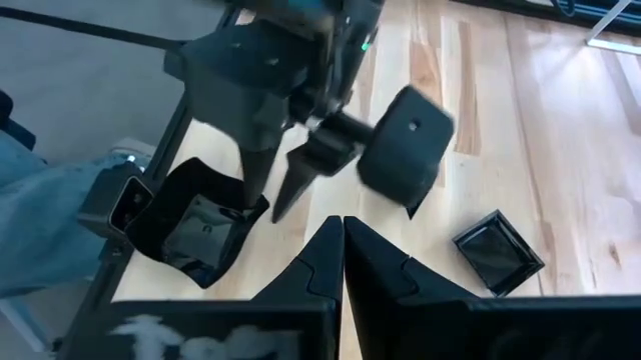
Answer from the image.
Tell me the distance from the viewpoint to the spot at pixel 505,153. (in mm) 364 millimetres
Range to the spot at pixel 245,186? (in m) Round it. 0.24 metres
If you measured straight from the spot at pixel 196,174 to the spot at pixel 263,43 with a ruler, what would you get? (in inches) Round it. 7 inches
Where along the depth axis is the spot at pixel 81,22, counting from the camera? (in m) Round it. 1.51 metres
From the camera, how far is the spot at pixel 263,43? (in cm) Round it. 15 centimetres
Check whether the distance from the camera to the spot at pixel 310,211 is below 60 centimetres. yep
